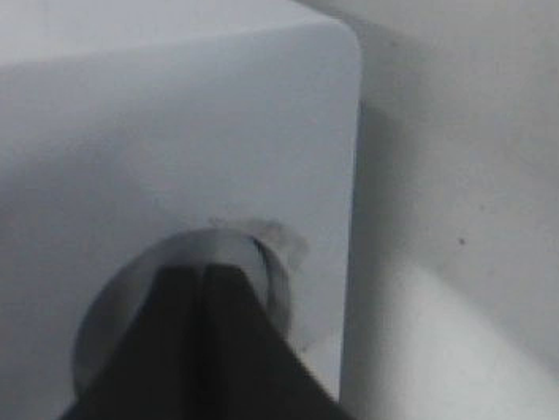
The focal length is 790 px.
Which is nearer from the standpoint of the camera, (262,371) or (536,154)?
(262,371)

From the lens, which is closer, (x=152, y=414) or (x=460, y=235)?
(x=152, y=414)

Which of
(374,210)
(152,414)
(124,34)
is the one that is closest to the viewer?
(152,414)

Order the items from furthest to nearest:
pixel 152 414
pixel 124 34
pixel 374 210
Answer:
pixel 374 210 → pixel 124 34 → pixel 152 414

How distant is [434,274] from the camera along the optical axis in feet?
0.460

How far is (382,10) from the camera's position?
0.447ft

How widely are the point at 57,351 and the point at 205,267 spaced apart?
24 millimetres

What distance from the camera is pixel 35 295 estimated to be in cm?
10.3

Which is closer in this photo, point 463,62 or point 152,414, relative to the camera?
point 152,414

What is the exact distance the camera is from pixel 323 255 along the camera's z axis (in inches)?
5.03

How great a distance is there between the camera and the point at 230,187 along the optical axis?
113mm

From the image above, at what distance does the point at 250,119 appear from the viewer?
11.0 cm

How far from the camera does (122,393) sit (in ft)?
0.273

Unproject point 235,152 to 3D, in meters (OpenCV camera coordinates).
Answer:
(-0.006, -0.008, 0.111)

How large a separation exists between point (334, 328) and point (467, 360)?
0.072 feet

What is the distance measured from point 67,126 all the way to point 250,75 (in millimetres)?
27

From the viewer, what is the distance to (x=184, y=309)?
0.103m

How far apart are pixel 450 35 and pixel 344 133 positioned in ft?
0.075

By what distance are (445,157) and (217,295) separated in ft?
0.152

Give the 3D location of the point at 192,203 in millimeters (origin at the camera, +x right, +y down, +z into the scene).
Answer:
(-12, -1, 110)

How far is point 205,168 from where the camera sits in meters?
0.109

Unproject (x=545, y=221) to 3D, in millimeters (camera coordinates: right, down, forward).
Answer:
(37, 1, 117)
